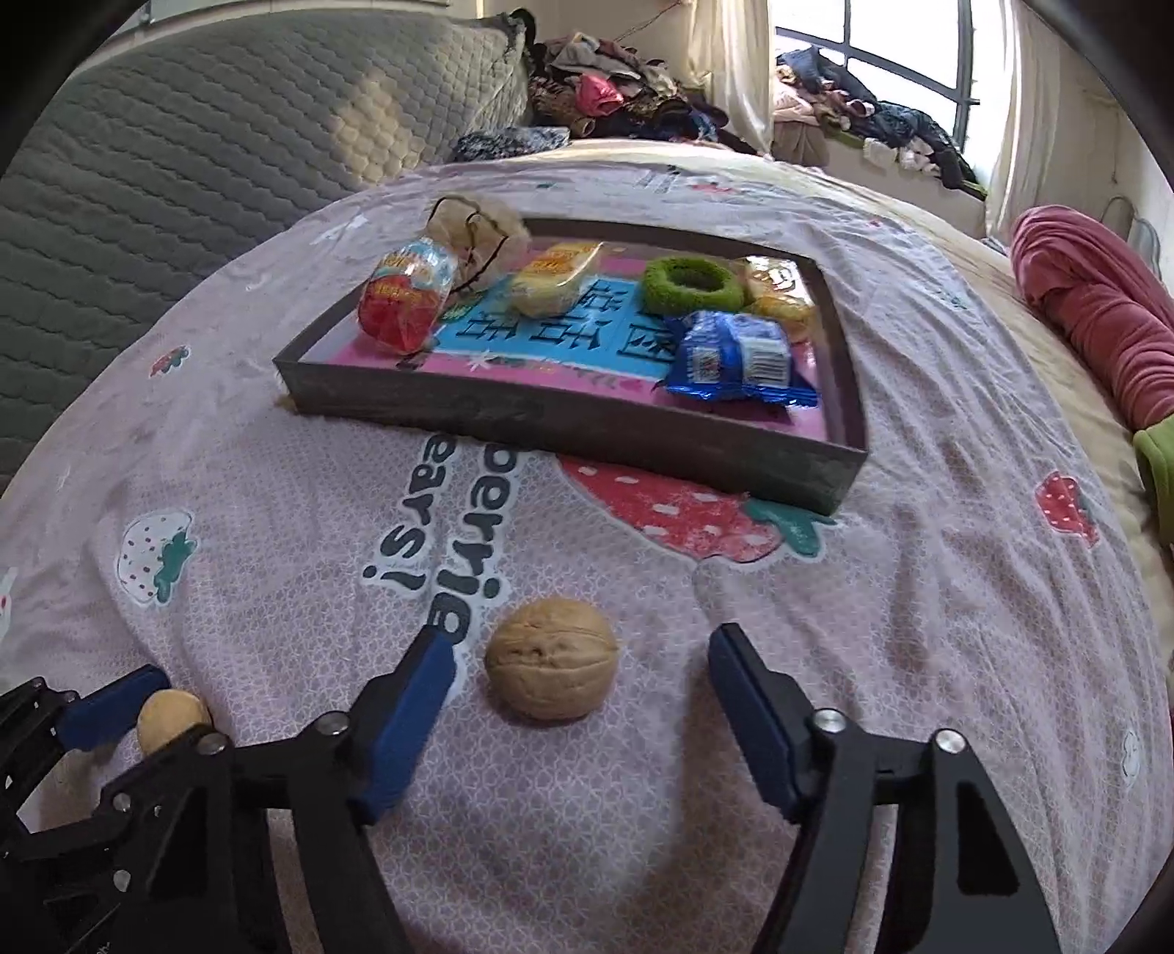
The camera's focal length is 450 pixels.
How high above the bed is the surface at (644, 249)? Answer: about 0.037 m
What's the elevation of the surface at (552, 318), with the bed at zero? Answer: about 0.017 m
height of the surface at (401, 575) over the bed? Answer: about 0.000 m
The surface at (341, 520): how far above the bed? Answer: about 0.000 m
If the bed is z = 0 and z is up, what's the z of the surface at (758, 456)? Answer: about 0.019 m
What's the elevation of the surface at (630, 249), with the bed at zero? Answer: about 0.036 m
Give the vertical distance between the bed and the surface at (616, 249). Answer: about 0.035 m
